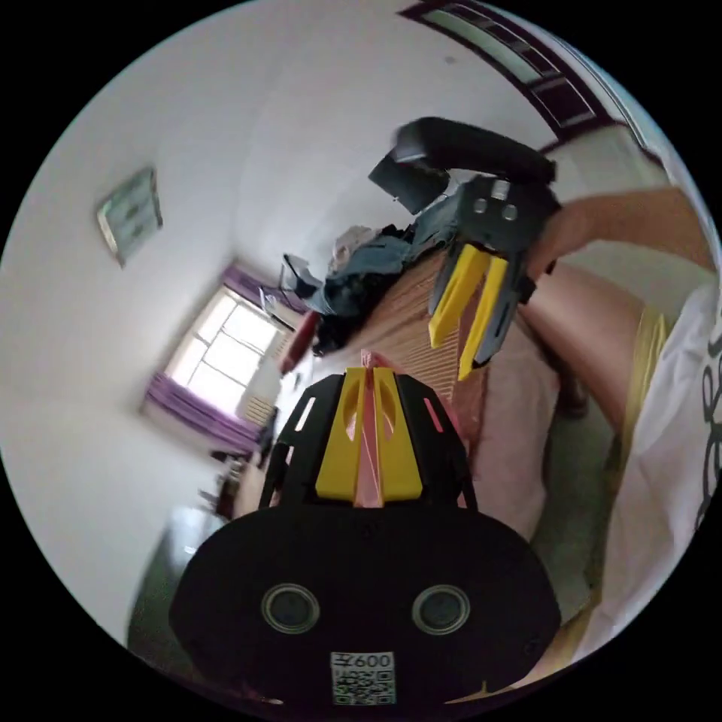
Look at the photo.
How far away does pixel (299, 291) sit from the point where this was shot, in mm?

about 3847 mm

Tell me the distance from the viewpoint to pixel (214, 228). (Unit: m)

about 3.206 m

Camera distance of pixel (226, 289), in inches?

about 199.6 in

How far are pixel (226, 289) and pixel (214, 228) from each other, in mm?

about 2143 mm

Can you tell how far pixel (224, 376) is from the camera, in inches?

about 189.0 in

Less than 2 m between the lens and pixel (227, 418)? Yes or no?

no

